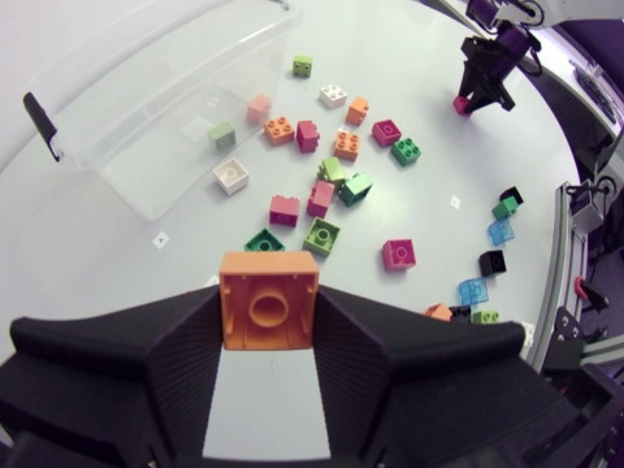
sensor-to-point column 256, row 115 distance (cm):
35
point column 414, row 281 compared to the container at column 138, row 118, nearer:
container at column 138, row 118
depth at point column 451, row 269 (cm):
35
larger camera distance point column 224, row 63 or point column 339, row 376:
point column 224, row 63
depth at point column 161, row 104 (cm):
18
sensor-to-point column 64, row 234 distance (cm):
29
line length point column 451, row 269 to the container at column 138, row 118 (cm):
38
